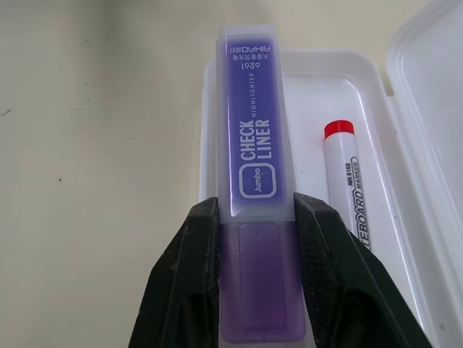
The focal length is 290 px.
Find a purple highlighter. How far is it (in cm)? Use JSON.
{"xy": [261, 288], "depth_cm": 8.3}
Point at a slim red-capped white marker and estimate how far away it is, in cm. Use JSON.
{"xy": [341, 151], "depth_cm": 14.2}
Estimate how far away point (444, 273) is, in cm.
11.8
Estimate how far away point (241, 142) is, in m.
0.096
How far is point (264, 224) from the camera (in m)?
0.088
